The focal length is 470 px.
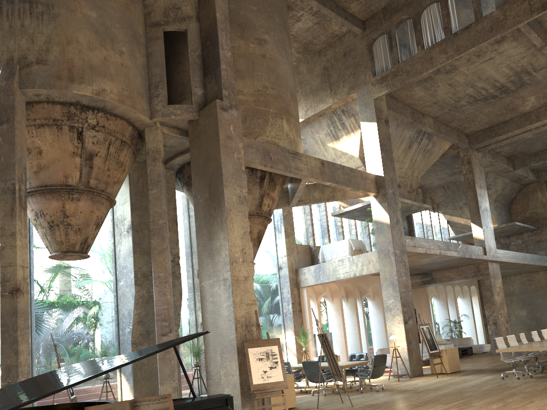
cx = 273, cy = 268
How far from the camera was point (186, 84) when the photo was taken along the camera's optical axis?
1208cm

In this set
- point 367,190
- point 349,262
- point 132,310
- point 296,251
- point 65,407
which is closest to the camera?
point 65,407

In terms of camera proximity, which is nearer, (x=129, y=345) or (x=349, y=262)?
(x=129, y=345)

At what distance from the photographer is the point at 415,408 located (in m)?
8.80

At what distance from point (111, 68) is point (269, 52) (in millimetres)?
4885

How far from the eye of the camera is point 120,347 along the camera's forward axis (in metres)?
12.0

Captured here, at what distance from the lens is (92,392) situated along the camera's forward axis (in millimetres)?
38870

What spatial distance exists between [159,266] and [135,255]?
2.15 metres

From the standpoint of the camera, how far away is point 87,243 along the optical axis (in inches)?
392

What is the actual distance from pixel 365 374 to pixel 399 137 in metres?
10.4

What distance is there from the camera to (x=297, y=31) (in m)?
15.7

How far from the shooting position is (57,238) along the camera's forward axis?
962cm

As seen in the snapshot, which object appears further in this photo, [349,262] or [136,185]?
[349,262]

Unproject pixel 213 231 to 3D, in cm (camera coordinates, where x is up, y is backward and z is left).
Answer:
(75, -954, 121)

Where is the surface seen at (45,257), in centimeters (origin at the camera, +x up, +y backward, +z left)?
(58, -2499, 1213)

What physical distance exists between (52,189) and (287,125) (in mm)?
6145

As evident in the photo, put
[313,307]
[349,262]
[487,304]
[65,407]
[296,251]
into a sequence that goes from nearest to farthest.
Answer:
[65,407] → [349,262] → [296,251] → [487,304] → [313,307]

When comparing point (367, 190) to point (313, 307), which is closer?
point (367, 190)

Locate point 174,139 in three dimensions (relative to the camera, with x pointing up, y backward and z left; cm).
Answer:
(308, -1123, 236)

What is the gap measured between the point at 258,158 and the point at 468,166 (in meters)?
12.5

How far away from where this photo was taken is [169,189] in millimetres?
12657

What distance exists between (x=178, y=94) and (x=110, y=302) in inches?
1421

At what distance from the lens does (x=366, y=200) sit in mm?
18241
